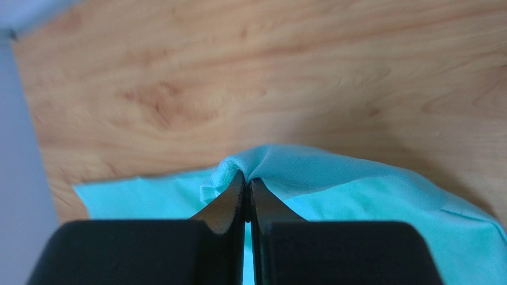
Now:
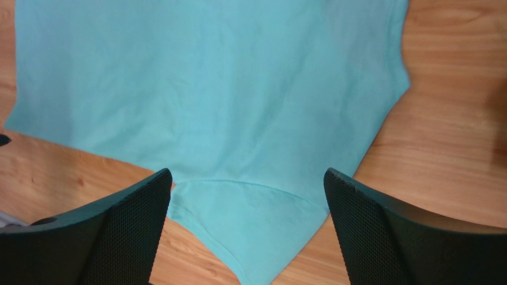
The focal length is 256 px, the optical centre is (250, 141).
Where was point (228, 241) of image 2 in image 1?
out of view
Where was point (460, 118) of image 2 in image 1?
out of view
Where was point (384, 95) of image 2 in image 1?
out of view
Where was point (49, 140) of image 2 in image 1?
out of view
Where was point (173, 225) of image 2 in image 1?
out of view
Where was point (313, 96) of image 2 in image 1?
out of view
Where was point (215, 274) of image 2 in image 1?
out of view
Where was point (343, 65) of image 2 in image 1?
out of view
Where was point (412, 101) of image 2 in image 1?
out of view
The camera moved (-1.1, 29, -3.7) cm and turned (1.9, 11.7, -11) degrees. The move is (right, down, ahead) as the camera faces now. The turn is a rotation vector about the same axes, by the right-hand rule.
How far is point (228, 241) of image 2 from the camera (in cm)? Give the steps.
In image 1: out of view, so can't triangulate
Depth ≈ 30.7 cm
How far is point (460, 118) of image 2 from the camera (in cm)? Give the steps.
In image 1: out of view, so can't triangulate
Depth ≈ 20.8 cm
